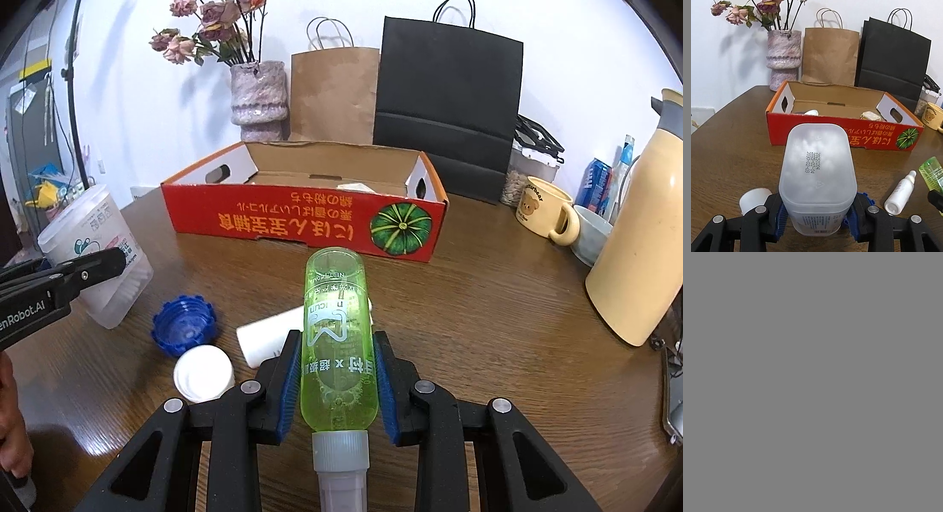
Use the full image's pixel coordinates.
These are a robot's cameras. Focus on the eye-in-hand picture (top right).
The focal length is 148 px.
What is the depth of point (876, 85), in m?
0.454
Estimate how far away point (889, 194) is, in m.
0.203
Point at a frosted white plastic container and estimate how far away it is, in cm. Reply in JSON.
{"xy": [816, 168], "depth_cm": 7.6}
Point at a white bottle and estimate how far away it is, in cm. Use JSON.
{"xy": [902, 195], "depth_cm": 17.1}
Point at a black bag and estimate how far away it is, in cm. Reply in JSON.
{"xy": [894, 63], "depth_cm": 39.7}
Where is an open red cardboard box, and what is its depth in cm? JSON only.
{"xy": [873, 134], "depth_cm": 26.3}
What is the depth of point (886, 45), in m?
0.370
